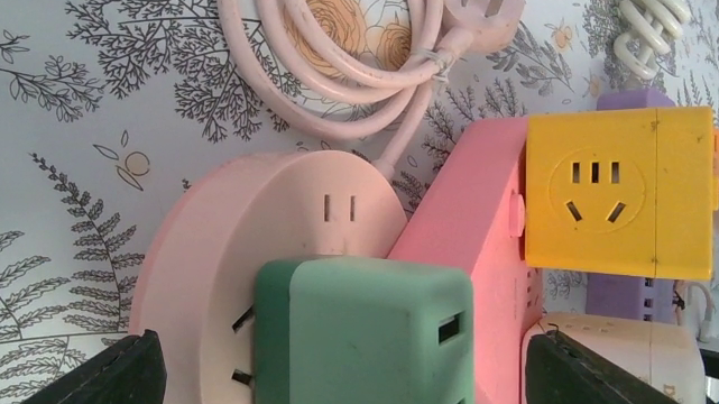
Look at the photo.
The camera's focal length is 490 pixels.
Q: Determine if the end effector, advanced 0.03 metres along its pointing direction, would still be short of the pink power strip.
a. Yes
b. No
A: a
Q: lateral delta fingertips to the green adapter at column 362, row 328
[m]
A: 0.004 metres right
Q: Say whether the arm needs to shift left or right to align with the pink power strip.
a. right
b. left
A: a
